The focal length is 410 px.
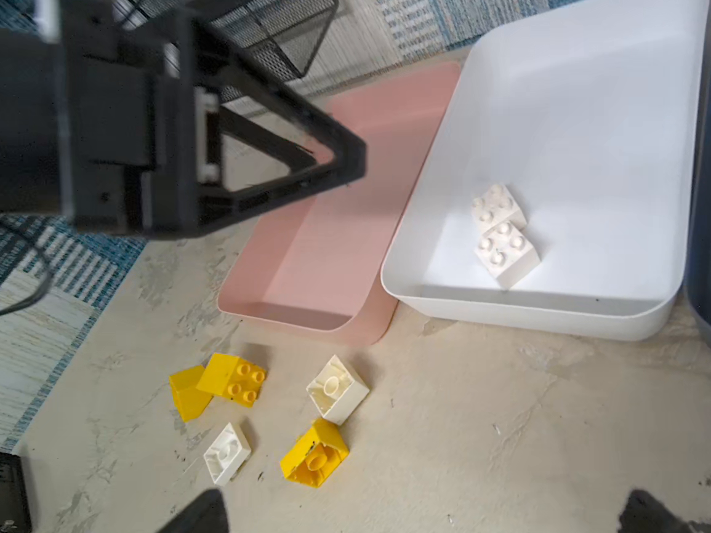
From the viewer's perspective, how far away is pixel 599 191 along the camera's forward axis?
0.266m

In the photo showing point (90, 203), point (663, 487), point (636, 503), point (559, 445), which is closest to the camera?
point (636, 503)

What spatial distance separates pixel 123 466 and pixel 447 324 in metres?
0.352

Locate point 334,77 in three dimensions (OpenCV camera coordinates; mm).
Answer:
(-24, -264, 648)

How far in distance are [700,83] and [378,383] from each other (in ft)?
0.888

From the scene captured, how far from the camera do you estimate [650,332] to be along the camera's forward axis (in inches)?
7.59

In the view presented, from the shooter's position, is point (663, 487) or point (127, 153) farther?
point (663, 487)

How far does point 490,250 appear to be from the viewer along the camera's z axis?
272 millimetres

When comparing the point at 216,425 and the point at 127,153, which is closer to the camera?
the point at 127,153

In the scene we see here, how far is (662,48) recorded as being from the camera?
0.296 m

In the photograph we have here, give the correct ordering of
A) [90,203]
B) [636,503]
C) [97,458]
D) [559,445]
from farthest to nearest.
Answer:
[97,458] > [559,445] > [90,203] > [636,503]

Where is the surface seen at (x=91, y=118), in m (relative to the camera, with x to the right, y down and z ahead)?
(-0.074, -0.040, 0.137)

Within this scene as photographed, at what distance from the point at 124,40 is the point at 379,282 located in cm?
19.1

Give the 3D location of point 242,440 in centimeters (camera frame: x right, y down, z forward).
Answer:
(-8.4, 12.9, 34.1)

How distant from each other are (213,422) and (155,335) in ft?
0.636

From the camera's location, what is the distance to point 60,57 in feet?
0.439

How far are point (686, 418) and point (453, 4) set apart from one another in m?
0.468

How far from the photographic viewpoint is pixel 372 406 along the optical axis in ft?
0.961

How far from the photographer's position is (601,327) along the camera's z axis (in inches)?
7.88

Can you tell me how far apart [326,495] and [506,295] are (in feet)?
0.572

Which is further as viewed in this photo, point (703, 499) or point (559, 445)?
point (559, 445)

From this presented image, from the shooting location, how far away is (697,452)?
16.5cm

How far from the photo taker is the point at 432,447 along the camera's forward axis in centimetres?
24.9
